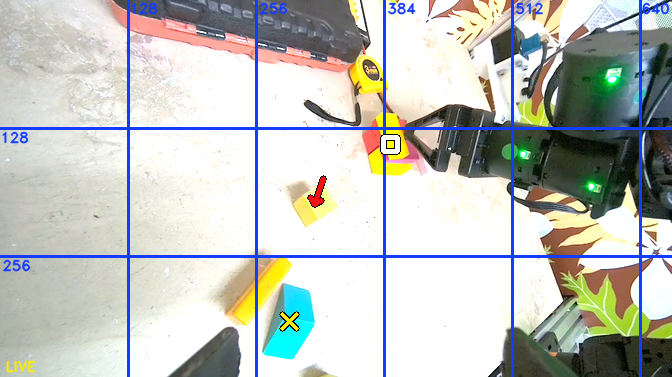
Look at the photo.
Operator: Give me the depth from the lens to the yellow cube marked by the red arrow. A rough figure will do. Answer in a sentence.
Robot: I'd say 28cm.
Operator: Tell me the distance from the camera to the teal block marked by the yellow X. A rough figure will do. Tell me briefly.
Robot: Roughly 23cm from the viewpoint.
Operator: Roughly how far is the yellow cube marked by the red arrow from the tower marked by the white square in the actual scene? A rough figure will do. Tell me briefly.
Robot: Around 13cm, point to point.
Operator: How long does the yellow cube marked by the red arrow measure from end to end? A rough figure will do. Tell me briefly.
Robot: About 4cm, I think.
